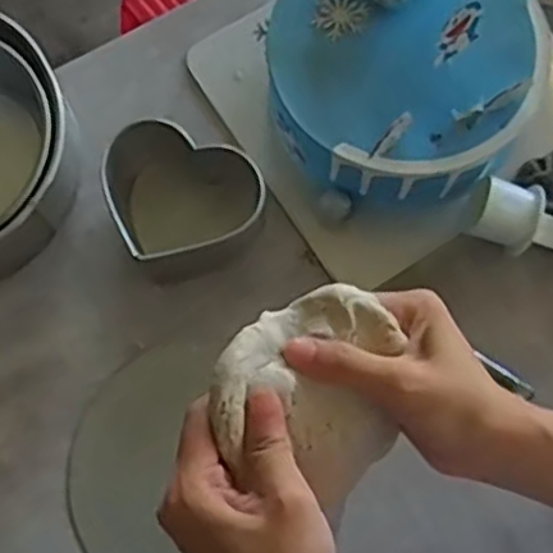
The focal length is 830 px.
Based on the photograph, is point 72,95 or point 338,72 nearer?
point 338,72

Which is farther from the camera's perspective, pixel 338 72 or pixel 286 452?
pixel 338 72

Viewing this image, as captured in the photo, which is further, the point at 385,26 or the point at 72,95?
the point at 72,95

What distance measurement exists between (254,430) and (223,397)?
0.02 m

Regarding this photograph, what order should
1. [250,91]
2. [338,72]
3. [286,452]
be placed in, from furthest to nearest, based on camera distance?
1. [250,91]
2. [338,72]
3. [286,452]

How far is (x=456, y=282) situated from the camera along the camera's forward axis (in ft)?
2.19

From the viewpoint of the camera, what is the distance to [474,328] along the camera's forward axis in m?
0.66

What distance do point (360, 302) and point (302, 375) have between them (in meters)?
0.04

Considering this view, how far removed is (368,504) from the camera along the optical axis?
2.094ft

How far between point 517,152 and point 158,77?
322mm

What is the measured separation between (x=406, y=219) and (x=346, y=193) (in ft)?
0.18

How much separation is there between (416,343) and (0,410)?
1.312 ft

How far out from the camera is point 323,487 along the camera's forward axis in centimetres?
37.2

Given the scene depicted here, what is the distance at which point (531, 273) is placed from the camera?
0.67 meters

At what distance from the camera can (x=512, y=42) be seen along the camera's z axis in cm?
64.0

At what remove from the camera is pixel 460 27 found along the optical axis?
0.60 meters

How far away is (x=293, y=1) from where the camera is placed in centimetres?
65.0

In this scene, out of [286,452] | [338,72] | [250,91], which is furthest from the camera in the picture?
[250,91]

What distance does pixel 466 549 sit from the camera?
0.62 m

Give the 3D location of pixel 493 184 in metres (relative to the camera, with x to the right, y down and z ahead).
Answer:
(0.169, -0.071, 0.645)

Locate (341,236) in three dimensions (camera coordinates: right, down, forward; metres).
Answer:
(0.054, -0.034, 0.698)

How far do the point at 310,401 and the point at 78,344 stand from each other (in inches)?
13.96

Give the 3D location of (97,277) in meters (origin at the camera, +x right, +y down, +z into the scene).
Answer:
(-0.147, 0.000, 0.690)
